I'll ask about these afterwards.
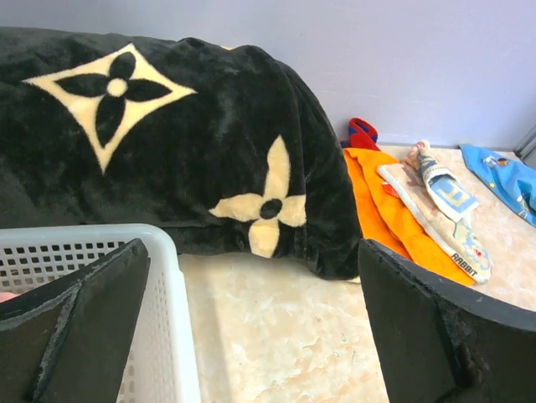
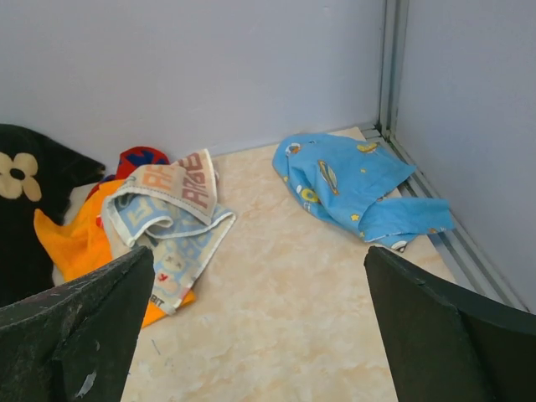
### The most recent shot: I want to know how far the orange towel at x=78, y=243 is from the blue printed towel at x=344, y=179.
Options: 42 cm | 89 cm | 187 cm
42 cm

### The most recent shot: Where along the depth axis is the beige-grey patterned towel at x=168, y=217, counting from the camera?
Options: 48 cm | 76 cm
48 cm

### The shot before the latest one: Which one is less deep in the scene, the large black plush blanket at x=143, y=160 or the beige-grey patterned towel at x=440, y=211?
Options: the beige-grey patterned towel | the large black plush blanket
the large black plush blanket

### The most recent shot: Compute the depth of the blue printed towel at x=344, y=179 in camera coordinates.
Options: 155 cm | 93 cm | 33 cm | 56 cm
56 cm

